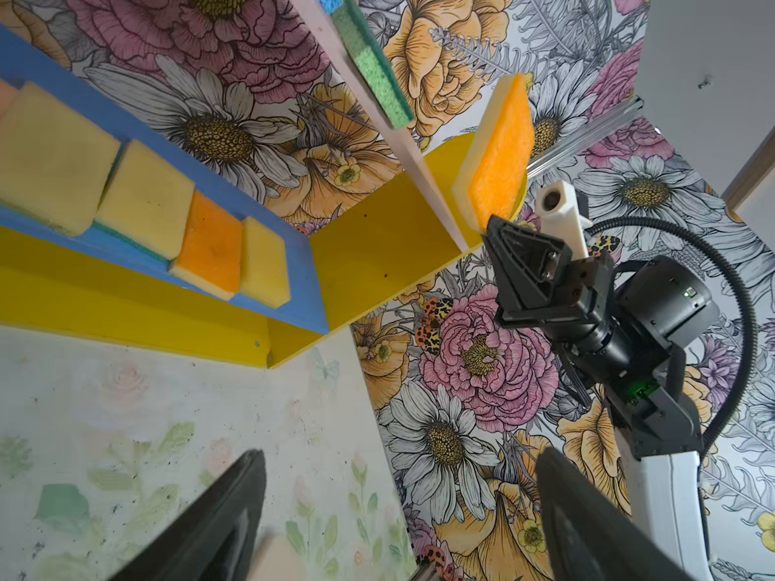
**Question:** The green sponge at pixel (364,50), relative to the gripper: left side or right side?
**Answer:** left

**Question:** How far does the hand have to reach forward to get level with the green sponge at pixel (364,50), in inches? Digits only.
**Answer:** 8.1

